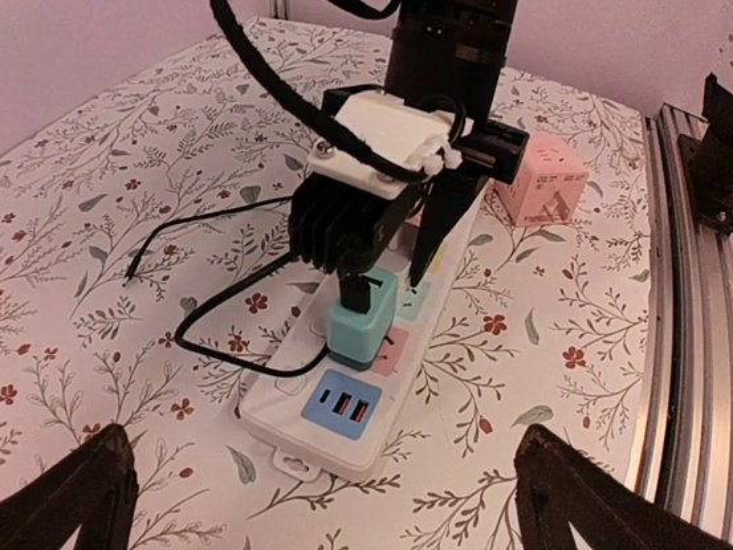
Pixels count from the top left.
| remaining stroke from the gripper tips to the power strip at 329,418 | 10 centimetres. |
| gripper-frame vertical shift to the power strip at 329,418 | Down: 10 centimetres. |
